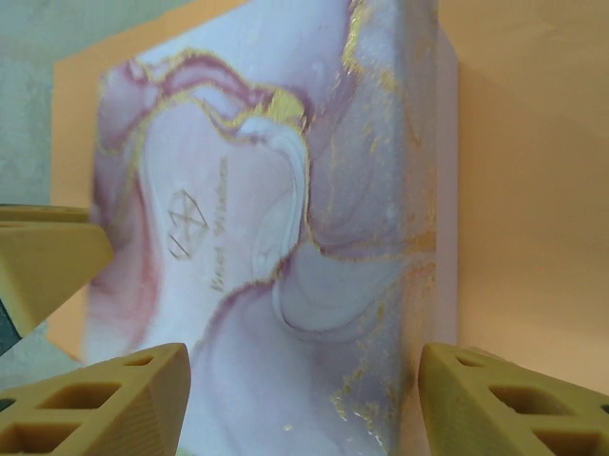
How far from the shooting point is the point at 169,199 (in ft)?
0.454

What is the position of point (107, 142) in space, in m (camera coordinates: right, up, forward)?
(-0.087, 0.037, 0.166)

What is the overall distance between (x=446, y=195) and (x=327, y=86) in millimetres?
65

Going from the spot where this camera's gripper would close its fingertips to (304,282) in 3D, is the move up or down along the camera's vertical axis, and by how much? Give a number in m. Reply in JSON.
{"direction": "up", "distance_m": 0.019}

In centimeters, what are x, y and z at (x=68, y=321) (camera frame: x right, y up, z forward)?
(-22.1, -9.1, 35.0)

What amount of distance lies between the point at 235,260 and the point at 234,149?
3.5cm

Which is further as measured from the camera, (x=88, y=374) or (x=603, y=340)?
(x=603, y=340)

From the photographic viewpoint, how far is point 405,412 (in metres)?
0.087

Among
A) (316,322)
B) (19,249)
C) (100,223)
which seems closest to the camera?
(316,322)

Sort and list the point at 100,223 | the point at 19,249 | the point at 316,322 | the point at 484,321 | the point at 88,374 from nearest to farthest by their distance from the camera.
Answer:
1. the point at 88,374
2. the point at 316,322
3. the point at 19,249
4. the point at 484,321
5. the point at 100,223

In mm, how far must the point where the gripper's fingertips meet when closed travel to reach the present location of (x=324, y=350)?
6

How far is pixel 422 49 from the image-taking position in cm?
10.0

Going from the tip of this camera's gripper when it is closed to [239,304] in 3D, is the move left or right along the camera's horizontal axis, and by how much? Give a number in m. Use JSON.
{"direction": "left", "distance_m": 0.020}

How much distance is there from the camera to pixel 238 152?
11.7cm

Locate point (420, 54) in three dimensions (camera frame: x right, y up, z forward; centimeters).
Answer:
(3.1, 4.5, 9.8)

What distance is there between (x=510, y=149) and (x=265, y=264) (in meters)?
0.102

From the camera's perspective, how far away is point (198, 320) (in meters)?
0.125

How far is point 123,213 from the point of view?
155mm

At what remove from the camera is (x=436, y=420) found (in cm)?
8.4

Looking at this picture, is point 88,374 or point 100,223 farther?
point 100,223

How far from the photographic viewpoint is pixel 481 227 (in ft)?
0.476

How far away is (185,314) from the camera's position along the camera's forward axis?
0.428 ft

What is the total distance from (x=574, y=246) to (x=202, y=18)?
0.239m

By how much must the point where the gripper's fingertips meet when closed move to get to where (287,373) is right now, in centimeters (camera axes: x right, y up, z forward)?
(-0.5, -0.6, 0.7)

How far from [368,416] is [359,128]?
69 millimetres

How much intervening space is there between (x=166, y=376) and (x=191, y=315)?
0.158 feet
